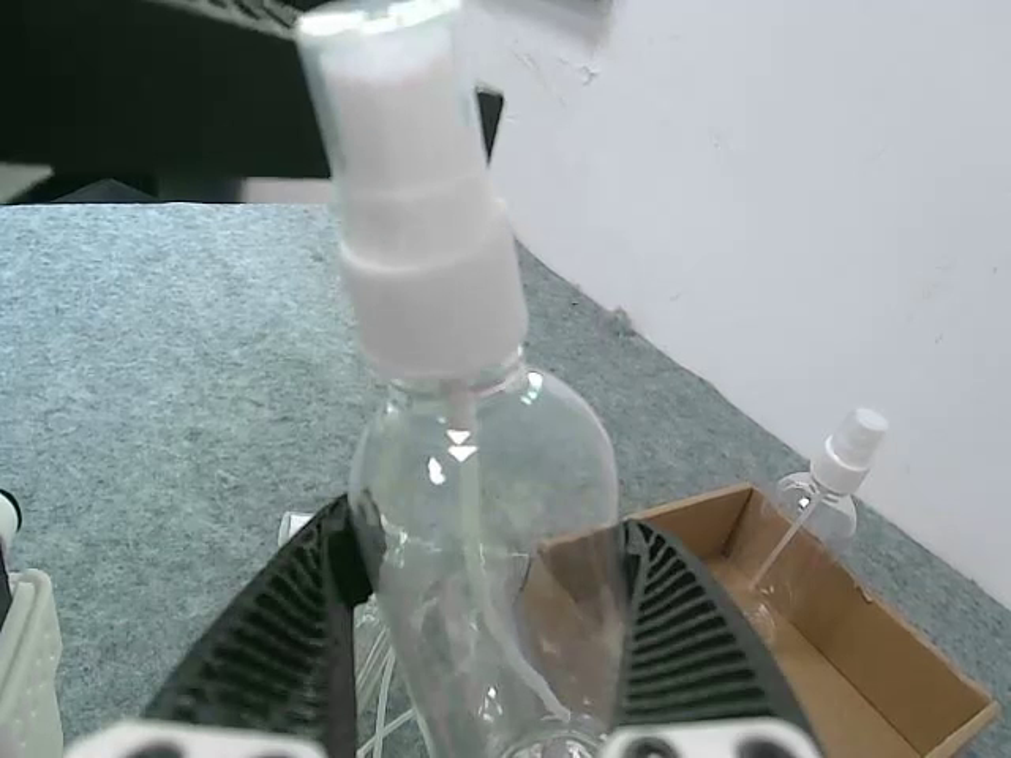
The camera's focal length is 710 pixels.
> What's the real length of the white cap at pixel <841, 466>, longest dimension?
[a] 4.1 centimeters
[b] 2.2 centimeters
a
